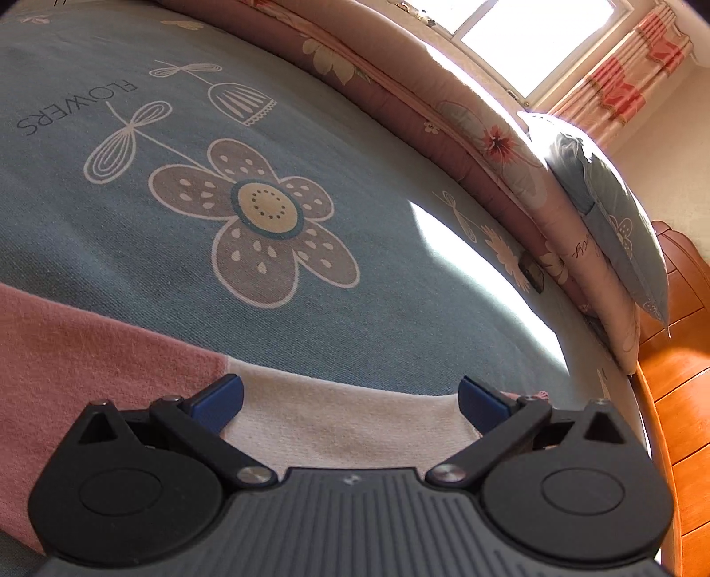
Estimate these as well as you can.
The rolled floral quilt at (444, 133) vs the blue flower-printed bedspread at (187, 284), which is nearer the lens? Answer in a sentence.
In this photo, of the rolled floral quilt at (444, 133) and the blue flower-printed bedspread at (187, 284), the one closer to the camera is the blue flower-printed bedspread.
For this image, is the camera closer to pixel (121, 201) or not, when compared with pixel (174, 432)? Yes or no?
No.
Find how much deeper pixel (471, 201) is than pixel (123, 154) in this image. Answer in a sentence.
Taking pixel (123, 154) as the reference, pixel (471, 201) is farther away by 17.5 inches.
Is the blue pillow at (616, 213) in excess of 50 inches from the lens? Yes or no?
No.
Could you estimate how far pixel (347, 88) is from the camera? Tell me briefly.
The camera sees pixel (347, 88) at a depth of 22.6 inches.
